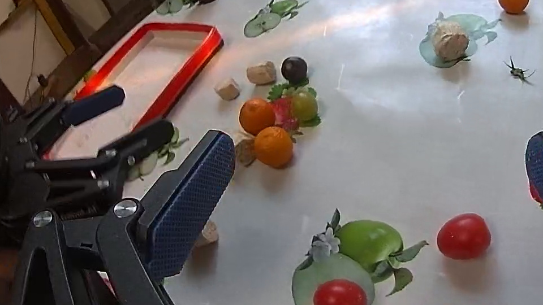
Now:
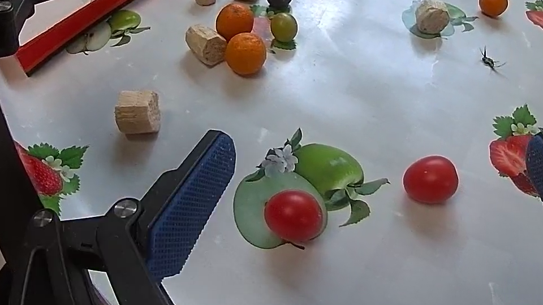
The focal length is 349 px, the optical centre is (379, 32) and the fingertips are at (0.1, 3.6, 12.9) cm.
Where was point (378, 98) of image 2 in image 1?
[407, 155]
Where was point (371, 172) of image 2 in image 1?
[410, 237]
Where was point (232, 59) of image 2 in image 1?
[261, 156]
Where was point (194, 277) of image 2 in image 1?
out of view
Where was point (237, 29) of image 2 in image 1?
[259, 124]
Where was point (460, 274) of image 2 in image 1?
out of view
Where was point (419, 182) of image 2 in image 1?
[452, 243]
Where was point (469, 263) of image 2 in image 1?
out of view
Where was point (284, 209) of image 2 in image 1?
[328, 299]
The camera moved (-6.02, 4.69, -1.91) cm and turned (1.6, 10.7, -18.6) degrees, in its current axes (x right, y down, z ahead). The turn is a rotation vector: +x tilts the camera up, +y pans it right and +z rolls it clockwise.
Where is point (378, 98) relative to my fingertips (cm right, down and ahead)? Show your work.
In image 1: (407, 155)
Lens distortion: small
With the camera's turn undone = (407, 155) rotated by (-1.6, -10.7, 18.6) degrees = (299, 160)
Disparity in x = 299 - 378 = -79 px
Pixels from centre = 299 - 379 = -80 px
Depth = (focal length * move right - pixels from centre * move ahead) / disparity = (349 * (-6.02) - (-80) * (-1.91)) / (-79) = (-2100.98 - 152.8) / (-79) = -2253.78 / (-79) = 28.5 cm
Right of the camera = (x - centre x) * depth / focal length = (378 - 379) * 28.5 / 349 = -0.1 cm
Down from the camera = (y - centre y) * depth / focal length = (98 - 32) * 28.5 / 349 = 5.4 cm
From the fingertips = (right, down, depth) - fingertips = (-0.1, 5.4, 28.5) - (0.1, 3.6, 12.9) = (-0.2, 1.8, 15.6) cm
Would the fingertips close on that exact spot? no
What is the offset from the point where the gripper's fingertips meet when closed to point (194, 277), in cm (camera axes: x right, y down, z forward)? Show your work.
In image 1: out of view, so can't triangulate
Depth by eye ≈ 13.8 cm
Right of the camera ≈ -10.3 cm
Down from the camera ≈ 13.6 cm
From the fingertips = (right, down, depth) - fingertips = (-10.3, 13.6, 13.8) - (0.1, 3.6, 12.9) = (-10.4, 10.0, 0.9) cm
Would the fingertips close on that exact spot? no
